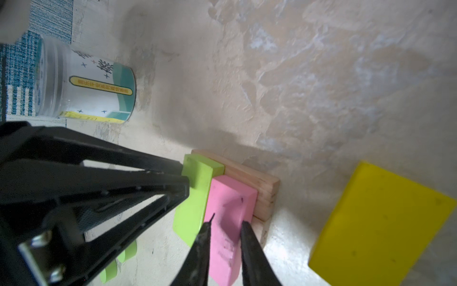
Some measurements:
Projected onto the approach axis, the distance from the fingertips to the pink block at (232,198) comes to 1 centimetre.
